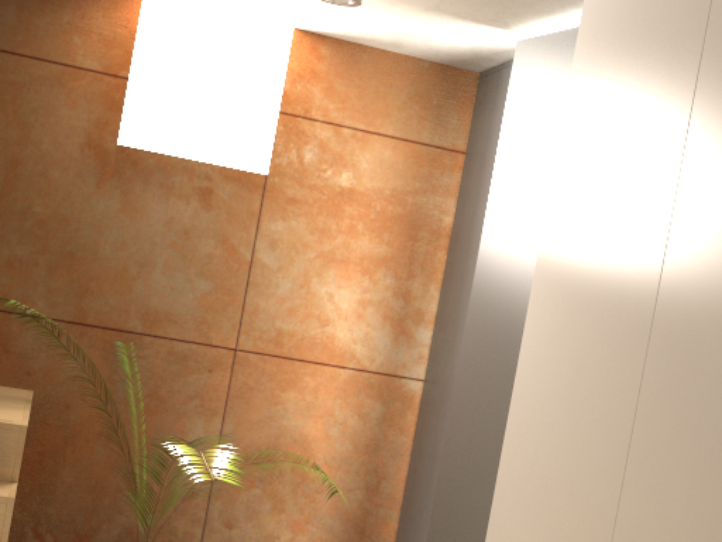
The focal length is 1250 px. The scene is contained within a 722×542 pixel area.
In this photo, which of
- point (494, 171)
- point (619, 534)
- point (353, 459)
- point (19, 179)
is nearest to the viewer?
point (619, 534)

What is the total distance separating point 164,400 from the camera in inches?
197

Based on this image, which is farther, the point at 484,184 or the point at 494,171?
the point at 484,184

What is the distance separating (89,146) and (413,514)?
194 centimetres

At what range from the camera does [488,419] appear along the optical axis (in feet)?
13.7

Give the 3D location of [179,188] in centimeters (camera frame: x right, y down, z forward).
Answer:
(-71, -32, 500)

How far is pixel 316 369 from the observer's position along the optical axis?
514 centimetres

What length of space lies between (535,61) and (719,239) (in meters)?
1.80

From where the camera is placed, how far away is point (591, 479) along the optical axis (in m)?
3.03

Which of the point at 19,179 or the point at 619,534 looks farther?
the point at 19,179

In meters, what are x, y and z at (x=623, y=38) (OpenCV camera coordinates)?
(0.70, -0.62, 3.34)

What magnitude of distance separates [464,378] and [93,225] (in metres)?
1.61

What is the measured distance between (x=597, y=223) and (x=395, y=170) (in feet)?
6.58

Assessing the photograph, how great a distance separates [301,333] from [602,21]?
209 centimetres

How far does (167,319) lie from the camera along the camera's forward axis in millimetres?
4999

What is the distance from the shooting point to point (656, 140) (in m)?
3.04

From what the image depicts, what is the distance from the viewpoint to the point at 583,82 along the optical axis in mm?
3561

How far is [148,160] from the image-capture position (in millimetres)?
4972

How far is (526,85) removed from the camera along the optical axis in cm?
434

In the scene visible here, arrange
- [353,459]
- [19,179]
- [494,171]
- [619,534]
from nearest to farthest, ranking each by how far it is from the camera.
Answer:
[619,534] → [494,171] → [19,179] → [353,459]

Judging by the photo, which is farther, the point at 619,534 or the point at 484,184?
the point at 484,184

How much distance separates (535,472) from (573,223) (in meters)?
0.69

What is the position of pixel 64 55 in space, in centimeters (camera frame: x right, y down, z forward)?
(-114, -82, 489)
